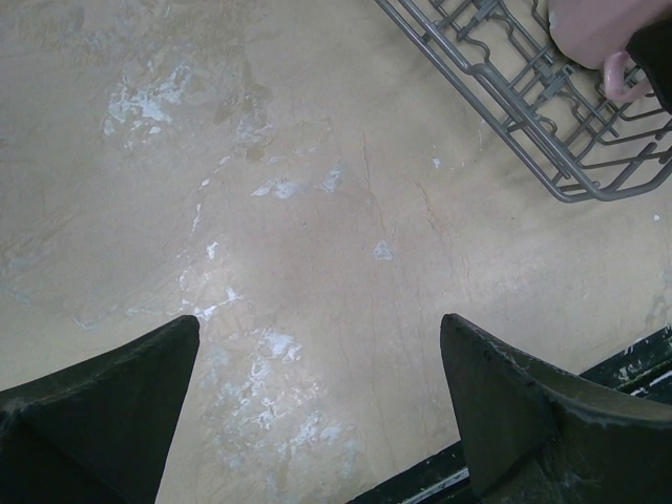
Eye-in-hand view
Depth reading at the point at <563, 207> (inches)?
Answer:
13.8 in or so.
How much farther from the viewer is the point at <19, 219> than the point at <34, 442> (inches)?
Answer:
9.0 in, approximately.
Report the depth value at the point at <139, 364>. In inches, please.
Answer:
The camera is 4.1 in from the point at <139, 364>.
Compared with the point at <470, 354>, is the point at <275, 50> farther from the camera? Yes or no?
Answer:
Yes
